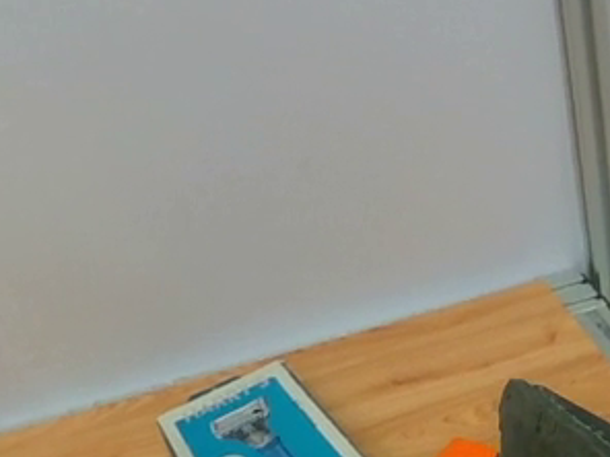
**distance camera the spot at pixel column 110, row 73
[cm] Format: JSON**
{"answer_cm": 71.0}

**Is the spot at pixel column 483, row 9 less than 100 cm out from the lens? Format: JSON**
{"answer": true}

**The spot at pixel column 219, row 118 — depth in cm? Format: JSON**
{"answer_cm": 73.6}

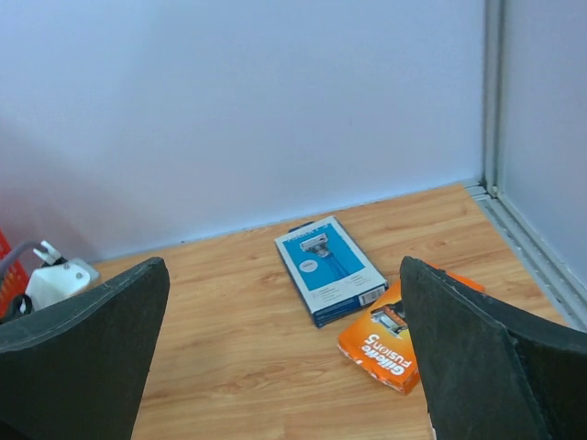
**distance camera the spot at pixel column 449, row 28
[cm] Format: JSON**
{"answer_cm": 61.3}

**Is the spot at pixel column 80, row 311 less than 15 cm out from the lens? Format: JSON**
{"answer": true}

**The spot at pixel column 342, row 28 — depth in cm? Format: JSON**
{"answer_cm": 60.8}

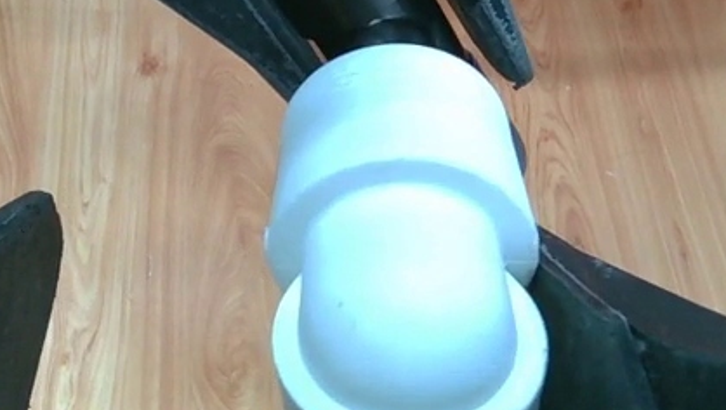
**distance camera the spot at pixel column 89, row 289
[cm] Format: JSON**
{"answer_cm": 40.0}

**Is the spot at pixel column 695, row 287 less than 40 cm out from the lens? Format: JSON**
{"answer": false}

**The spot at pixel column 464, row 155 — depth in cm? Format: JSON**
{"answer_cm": 9.7}

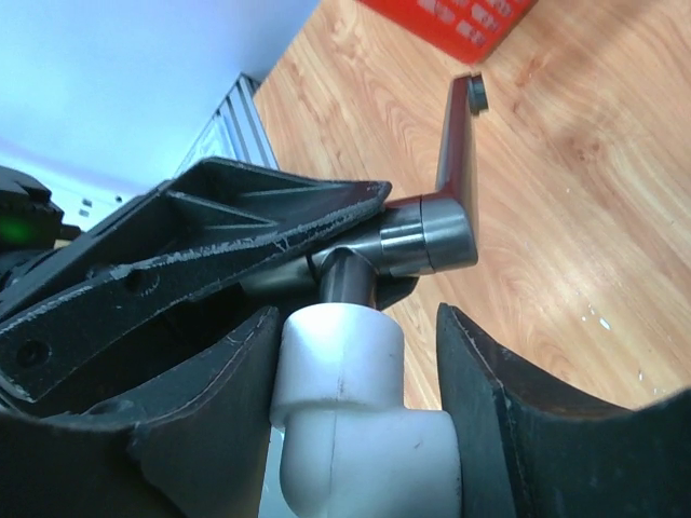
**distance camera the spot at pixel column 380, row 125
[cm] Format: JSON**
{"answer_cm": 48.3}

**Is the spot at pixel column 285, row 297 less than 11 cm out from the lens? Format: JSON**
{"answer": false}

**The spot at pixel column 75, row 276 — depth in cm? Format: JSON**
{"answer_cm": 14.2}

